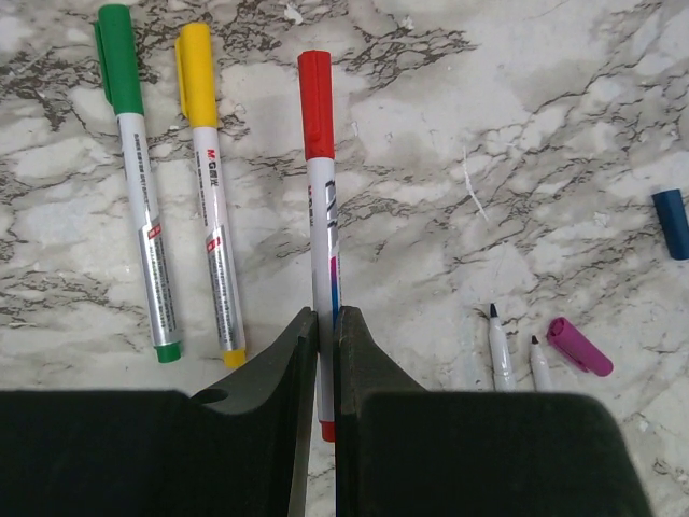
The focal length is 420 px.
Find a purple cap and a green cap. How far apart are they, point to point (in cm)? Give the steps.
Purple cap: at (563, 336), depth ≈ 21.6 cm
Green cap: at (118, 69), depth ≈ 16.2 cm
Offset across the image ≈ 22.9 cm
Depth offset = 21.6 - 16.2 = 5.4 cm
Straight-line distance = sqrt(offset across the image^2 + depth offset^2) = sqrt(22.9^2 + 5.4^2) = 23.5 cm
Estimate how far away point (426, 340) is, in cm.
20.7
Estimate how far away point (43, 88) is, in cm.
16.4
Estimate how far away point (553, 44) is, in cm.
22.3
